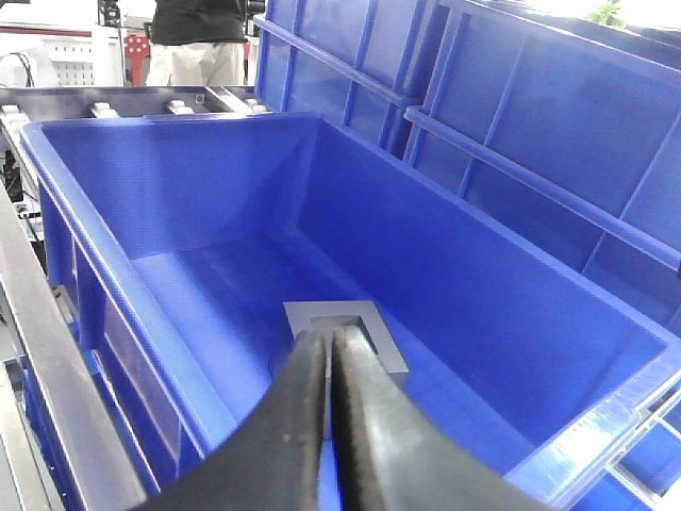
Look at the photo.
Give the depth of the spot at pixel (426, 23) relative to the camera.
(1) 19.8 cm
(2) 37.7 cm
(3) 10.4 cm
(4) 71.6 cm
(4)
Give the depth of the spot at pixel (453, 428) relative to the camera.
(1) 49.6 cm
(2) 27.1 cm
(1)
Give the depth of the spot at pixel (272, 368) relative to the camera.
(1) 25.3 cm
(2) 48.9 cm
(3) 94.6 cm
(2)
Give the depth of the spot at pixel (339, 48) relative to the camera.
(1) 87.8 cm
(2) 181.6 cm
(1)
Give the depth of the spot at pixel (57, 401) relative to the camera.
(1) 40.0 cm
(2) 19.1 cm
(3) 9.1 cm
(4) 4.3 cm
(1)
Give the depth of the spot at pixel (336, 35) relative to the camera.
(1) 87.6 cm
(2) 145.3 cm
(1)
